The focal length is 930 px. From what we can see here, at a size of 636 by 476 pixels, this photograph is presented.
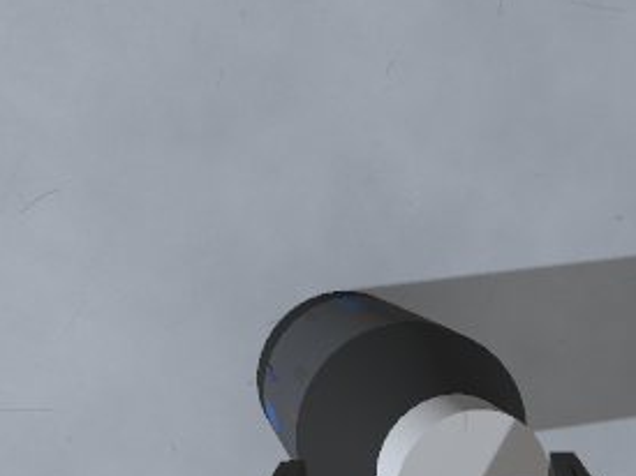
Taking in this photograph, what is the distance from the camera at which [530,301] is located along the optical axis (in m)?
0.281

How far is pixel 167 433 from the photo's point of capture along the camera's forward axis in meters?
0.262

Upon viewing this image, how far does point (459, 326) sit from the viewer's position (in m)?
0.277

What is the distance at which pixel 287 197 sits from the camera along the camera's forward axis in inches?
10.43

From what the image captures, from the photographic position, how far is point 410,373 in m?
0.183

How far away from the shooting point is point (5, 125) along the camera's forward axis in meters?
0.250

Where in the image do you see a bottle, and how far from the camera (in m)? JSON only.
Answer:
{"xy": [403, 430], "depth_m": 0.169}
